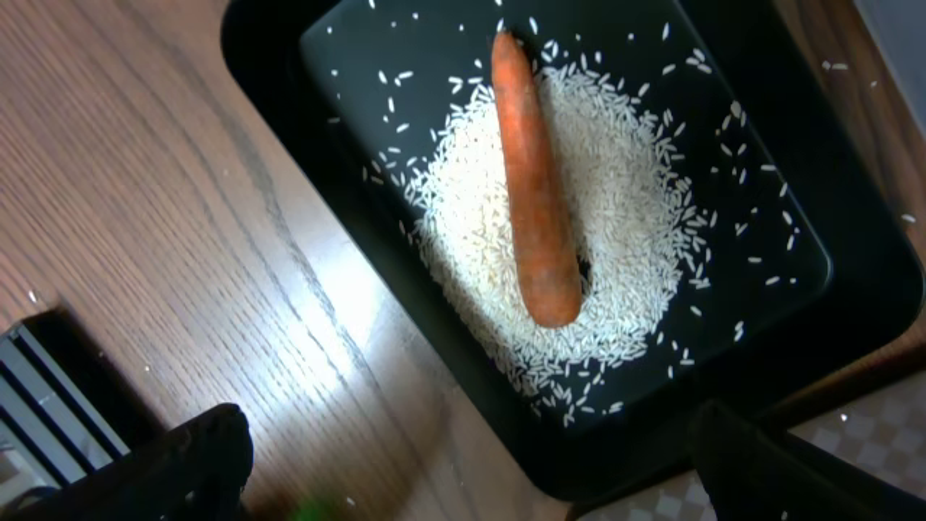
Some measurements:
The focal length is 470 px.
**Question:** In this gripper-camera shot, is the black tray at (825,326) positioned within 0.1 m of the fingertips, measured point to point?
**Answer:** no

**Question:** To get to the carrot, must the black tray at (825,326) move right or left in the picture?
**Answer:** left

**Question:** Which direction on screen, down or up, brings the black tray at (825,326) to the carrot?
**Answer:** up

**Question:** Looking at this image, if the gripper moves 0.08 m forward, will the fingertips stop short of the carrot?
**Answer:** yes

